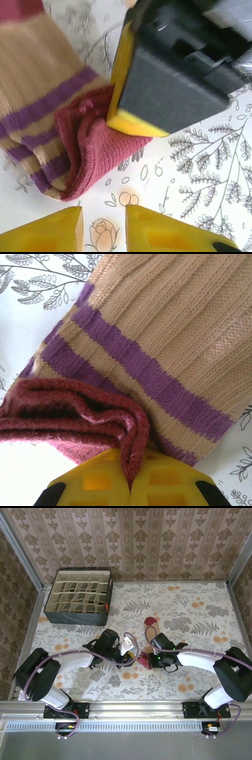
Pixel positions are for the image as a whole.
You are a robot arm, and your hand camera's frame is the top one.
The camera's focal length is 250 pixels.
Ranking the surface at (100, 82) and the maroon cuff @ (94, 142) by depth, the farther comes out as the surface at (100, 82).
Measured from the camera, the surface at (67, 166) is 5.3 in away.
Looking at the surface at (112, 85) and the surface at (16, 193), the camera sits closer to the surface at (16, 193).
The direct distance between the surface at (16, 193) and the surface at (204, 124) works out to 5.9 in.
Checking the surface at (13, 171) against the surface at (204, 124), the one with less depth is the surface at (13, 171).
